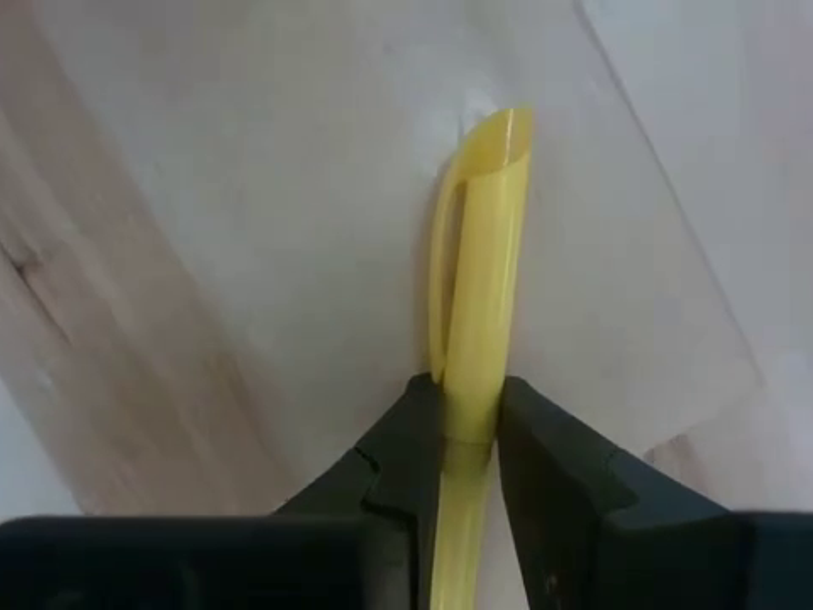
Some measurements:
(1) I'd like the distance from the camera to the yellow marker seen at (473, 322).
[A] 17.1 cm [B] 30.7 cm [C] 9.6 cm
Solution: C
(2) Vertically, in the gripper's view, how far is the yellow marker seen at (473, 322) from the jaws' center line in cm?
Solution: 2.0 cm up.
